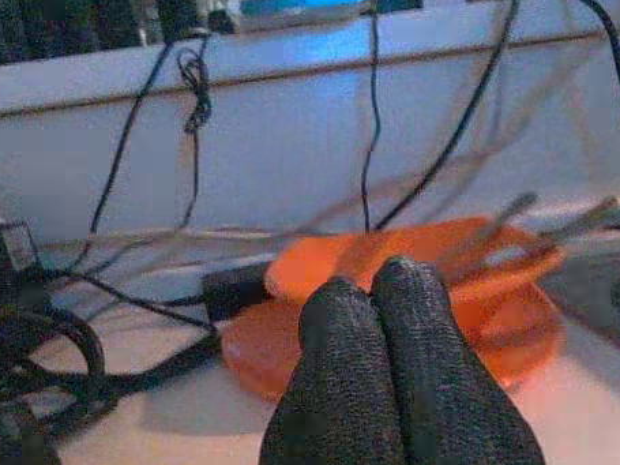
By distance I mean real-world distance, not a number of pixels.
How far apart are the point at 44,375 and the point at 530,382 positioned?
29.8 centimetres

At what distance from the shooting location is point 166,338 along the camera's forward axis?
1.483ft

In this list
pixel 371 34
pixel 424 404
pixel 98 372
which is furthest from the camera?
pixel 371 34

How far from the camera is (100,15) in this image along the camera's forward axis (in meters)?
0.54

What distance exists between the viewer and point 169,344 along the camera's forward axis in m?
0.44

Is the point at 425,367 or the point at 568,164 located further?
the point at 568,164

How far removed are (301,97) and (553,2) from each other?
0.24 m

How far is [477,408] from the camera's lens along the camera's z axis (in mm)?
62

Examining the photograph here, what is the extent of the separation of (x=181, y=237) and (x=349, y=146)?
0.582 ft

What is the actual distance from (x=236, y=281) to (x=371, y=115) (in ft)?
0.64

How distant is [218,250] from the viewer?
1.717 ft

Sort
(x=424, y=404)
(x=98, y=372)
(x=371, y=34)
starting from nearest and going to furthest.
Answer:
1. (x=424, y=404)
2. (x=98, y=372)
3. (x=371, y=34)

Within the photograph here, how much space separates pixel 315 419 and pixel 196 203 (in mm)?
472

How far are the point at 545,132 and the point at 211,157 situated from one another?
1.046 ft

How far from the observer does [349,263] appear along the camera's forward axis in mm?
430

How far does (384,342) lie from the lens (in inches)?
3.08

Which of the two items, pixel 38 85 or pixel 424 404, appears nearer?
pixel 424 404

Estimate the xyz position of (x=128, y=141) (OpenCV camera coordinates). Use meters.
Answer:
(-0.162, -0.081, 0.507)

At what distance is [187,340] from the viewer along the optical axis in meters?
0.44

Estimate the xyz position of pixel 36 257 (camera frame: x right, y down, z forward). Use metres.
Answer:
(-0.238, 0.022, 0.488)

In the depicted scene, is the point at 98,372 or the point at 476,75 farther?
the point at 476,75

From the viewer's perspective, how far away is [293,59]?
1.624ft

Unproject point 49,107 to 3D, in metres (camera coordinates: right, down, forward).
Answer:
(-0.229, -0.110, 0.501)
